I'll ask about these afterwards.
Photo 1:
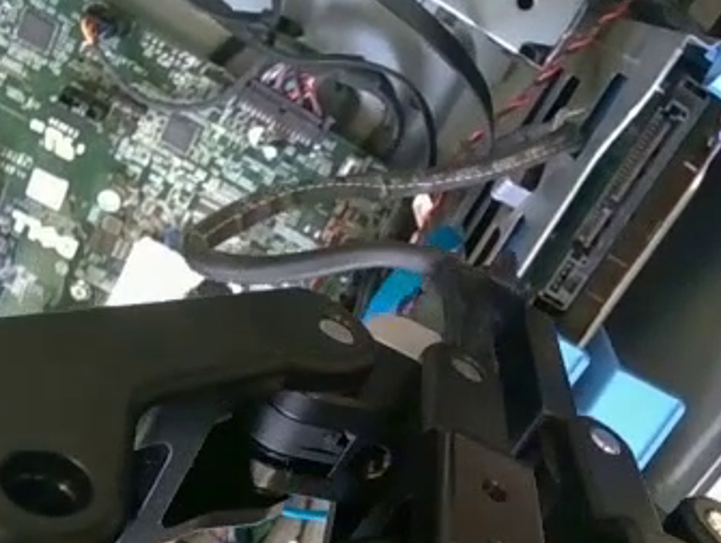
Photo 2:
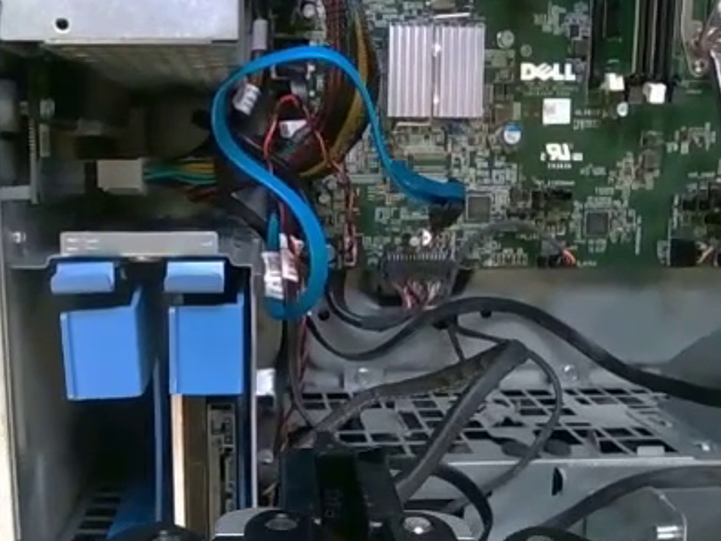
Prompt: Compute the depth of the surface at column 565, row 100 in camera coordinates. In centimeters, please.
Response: approximately 34.8 cm

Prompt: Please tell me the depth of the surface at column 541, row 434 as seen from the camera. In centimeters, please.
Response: approximately 29.6 cm

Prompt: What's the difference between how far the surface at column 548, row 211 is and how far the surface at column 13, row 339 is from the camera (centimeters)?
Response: approximately 16.6 cm

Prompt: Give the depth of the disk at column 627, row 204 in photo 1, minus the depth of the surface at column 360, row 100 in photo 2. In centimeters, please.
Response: -7.0 cm

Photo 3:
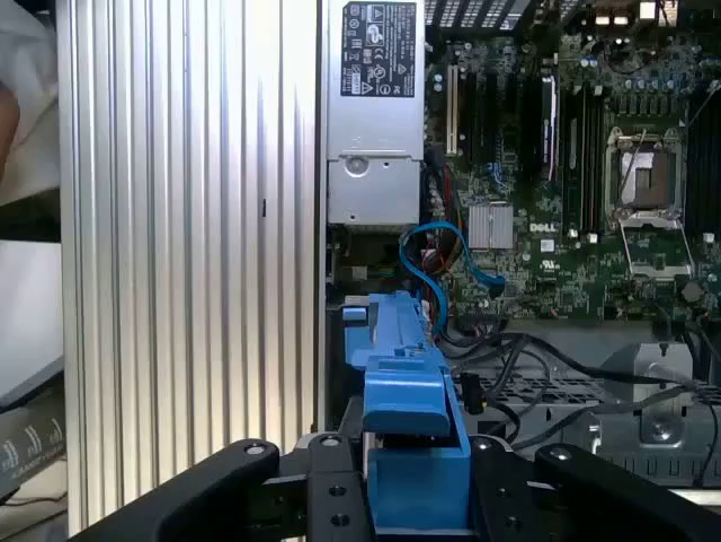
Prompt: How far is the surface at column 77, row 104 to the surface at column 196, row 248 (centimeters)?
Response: approximately 20.1 cm

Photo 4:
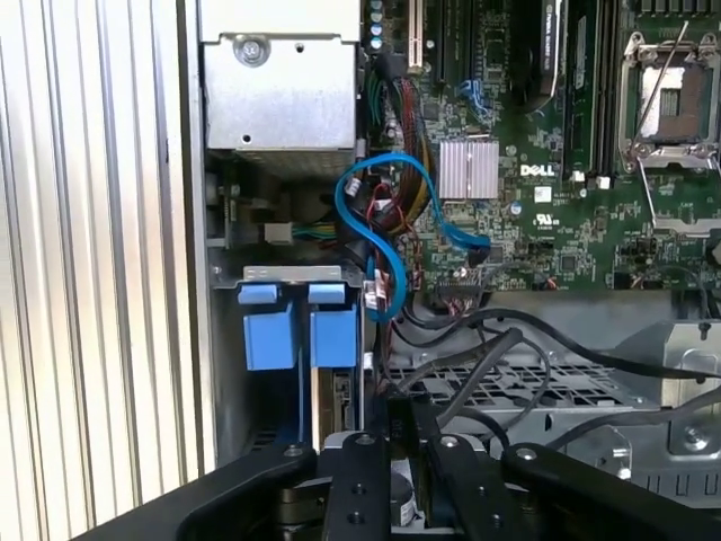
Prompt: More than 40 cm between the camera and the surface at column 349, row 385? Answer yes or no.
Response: no

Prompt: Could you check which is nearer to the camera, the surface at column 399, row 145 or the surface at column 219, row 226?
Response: the surface at column 219, row 226

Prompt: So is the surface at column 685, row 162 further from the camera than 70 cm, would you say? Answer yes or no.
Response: no

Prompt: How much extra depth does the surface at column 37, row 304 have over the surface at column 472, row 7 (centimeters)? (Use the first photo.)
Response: approximately 12.7 cm

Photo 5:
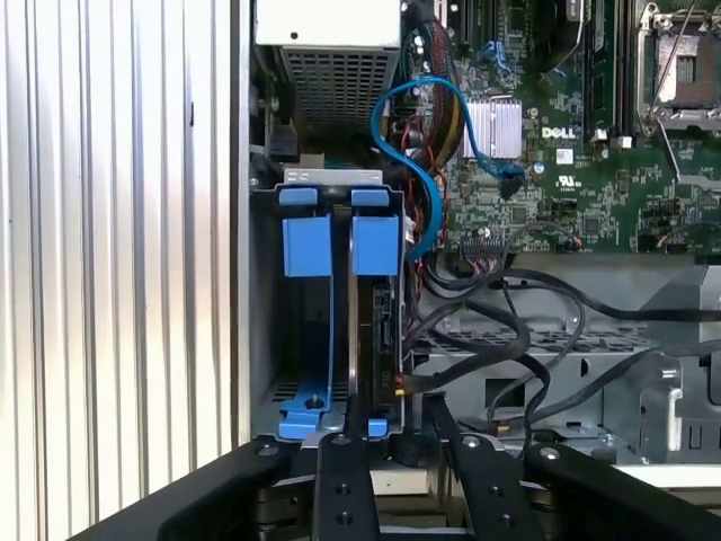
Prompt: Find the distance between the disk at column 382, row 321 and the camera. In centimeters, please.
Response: approximately 20.7 cm

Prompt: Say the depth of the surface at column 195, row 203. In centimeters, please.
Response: approximately 35.0 cm

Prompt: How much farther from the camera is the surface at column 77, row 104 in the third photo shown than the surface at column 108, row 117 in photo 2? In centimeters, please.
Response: 21.3 cm

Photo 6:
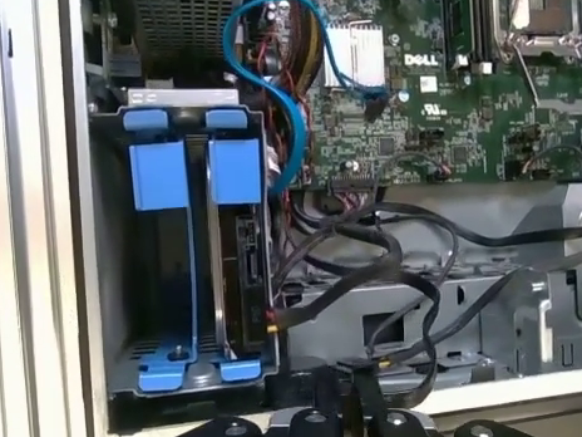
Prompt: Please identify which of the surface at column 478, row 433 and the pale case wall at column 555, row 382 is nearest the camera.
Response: the surface at column 478, row 433

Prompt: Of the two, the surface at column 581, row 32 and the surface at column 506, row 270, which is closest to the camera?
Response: the surface at column 506, row 270

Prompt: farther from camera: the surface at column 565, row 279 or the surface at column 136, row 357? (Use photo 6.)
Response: the surface at column 565, row 279

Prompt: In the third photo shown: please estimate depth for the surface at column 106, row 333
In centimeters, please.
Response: approximately 47.1 cm

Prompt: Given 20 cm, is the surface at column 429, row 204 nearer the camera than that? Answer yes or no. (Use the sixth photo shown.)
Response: no

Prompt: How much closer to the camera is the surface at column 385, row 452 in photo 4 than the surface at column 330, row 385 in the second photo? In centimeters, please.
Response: 25.5 cm

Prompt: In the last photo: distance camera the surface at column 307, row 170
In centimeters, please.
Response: approximately 34.7 cm

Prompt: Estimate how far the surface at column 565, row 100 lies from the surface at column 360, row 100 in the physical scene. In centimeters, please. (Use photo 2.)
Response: approximately 12.5 cm

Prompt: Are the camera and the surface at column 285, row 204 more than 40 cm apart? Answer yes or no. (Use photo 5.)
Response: no

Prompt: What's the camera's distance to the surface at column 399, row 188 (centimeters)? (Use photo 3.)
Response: approximately 30.4 cm

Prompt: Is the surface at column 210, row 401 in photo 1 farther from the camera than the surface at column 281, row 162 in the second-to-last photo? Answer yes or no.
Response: no

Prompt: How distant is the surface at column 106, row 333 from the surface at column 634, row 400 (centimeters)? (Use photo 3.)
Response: approximately 51.3 cm

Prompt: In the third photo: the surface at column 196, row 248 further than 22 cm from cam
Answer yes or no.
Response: yes

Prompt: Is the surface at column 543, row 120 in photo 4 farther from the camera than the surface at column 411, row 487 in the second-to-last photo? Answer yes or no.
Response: yes

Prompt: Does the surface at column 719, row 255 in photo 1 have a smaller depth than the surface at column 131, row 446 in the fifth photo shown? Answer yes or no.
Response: yes

